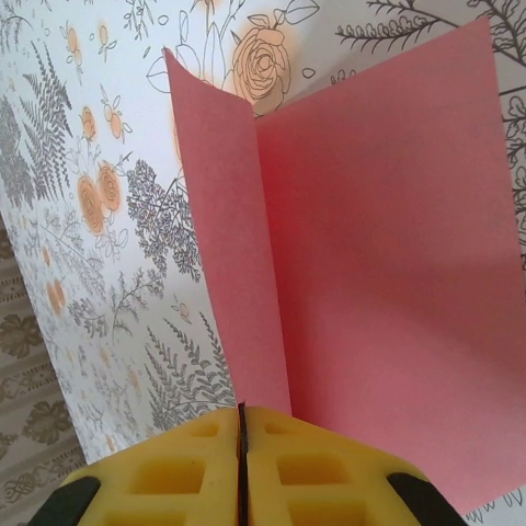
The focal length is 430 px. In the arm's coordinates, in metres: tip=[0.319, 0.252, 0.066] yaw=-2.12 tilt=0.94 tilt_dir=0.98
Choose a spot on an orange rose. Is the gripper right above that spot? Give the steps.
Orange rose: pixel (260, 66)
Going straight down, the gripper lands at: (388, 341)
Gap right in the image ≈ -0.054 m
Gap up in the image ≈ 0.073 m
Image right, in the arm's axes = (cos(yaw), sin(yaw)) = (cos(-2.12), sin(-2.12)) = (-0.522, -0.853)
Image up, in the arm's axes = (-sin(yaw), cos(yaw)) = (0.853, -0.522)
Move = gap right · image right + gap up · image up = -0.054 · (-0.522, -0.853) + 0.073 · (0.853, -0.522) = (0.090, 0.008) m
New position = tip + move = (0.319, 0.252) + (0.090, 0.008) = (0.409, 0.260) m
Distance to move = √(0.090² + 0.008²) = 0.090 m
Lined up (within 0.02 m)? 0.090 ≥ 0.02, so no
